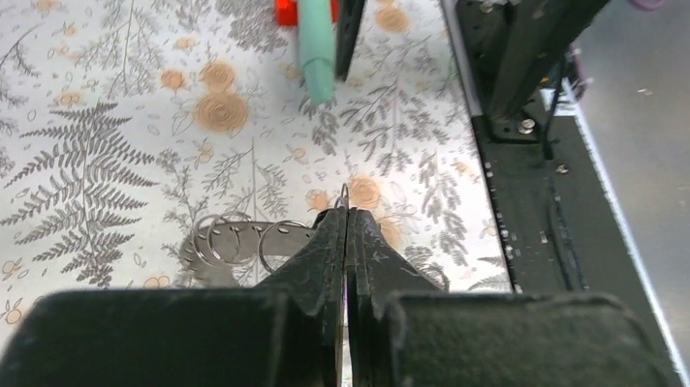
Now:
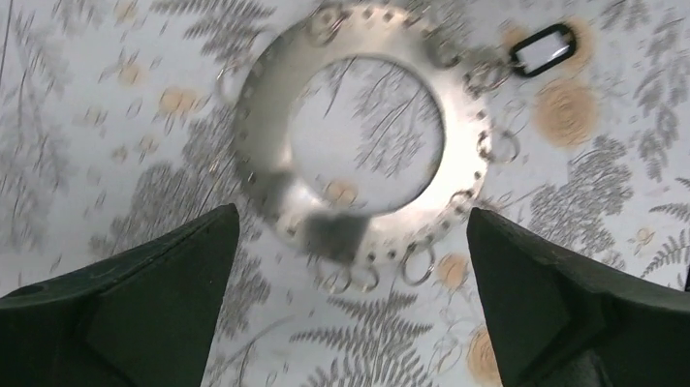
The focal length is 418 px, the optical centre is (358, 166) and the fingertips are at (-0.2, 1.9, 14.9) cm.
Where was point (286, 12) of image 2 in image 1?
[143, 234]
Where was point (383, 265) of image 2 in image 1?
out of view
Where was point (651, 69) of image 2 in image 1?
[427, 190]
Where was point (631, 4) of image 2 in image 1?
[396, 154]
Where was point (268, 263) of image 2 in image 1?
out of view
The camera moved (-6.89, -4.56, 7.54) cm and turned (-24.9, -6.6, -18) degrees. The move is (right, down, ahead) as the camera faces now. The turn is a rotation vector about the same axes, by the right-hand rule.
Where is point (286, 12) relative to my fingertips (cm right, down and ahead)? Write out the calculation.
Match in image 1: (143, 234)
Lens distortion: small
With the camera's turn undone = (143, 234) rotated by (24.9, 6.6, 18) degrees = (209, -11)
Shift in x = 209 − 286 = -77 px
Pixels from centre = 209 − 358 = -149 px
Depth = (focal length × move right − pixels from centre × move ahead) / shift = (418 × (-6.89) − (-149) × 7.54) / (-77) = (-2880.02 − (-1123.46)) / (-77) = -1756.56 / (-77) = 22.8 cm
Right of the camera = (x − centre x) × depth / focal length = (286 − 358) × 22.8 / 418 = -3.9 cm
Down from the camera = (y − centre y) × depth / focal length = (12 − 166) × 22.8 / 418 = -8.4 cm
Offset = (right, down, depth) − fingertips = (-3.9, -8.4, 22.8) − (-0.2, 1.9, 14.9) = (-3.7, -10.3, 7.9) cm
Between the fingers? no
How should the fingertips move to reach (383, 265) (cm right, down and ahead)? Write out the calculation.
Match in image 1: out of view, so can't triangulate
Depth by eye ≈ 22.8 cm
Right of the camera = (x − centre x) × depth / focal length = (383 − 358) × 22.8 / 418 = 1.4 cm
Down from the camera = (y − centre y) × depth / focal length = (265 − 166) × 22.8 / 418 = 5.4 cm
Offset = (right, down, depth) − fingertips = (1.4, 5.4, 22.8) − (-0.2, 1.9, 14.9) = (1.6, 3.5, 7.9) cm
Between the fingers? no
